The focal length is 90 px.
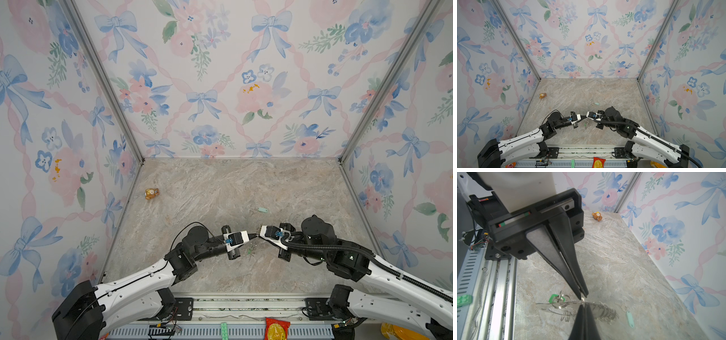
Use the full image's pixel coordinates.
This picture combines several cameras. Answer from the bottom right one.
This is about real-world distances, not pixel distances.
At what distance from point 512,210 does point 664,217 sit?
2.372 feet

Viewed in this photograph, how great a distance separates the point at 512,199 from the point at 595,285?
1.152 ft

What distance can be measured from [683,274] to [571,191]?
669mm

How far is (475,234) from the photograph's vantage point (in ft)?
1.133

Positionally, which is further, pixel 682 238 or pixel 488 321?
pixel 682 238

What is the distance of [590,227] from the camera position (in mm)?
581

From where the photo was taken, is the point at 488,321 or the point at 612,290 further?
the point at 612,290

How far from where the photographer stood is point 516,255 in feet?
0.388

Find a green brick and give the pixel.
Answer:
(463, 301)

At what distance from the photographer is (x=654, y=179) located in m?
0.578

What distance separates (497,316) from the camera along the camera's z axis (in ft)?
0.815

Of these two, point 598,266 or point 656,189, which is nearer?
point 598,266

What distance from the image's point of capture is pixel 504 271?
1.018 ft

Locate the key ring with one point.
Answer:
[564,305]

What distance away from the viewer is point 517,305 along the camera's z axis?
27.2cm

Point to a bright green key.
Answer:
(553, 298)

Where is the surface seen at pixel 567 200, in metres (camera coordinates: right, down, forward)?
(-0.022, -0.063, 0.116)

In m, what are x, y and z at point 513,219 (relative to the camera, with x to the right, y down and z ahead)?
(-0.075, -0.036, 0.099)

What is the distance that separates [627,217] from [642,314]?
2.149ft

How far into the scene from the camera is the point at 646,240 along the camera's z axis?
2.125 ft
